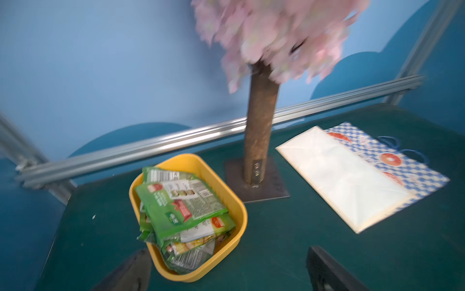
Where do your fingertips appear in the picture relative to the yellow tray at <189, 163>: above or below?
Below

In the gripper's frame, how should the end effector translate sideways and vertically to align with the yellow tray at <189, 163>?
3.6 inches to the left, then 3.9 inches down

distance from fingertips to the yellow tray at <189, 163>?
Roughly 11.7 inches

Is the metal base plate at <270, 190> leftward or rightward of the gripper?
Right

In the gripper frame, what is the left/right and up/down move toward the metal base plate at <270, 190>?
3.7 inches to the right, then 5.9 inches down

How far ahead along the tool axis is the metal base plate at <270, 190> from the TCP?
Roughly 9.3 inches

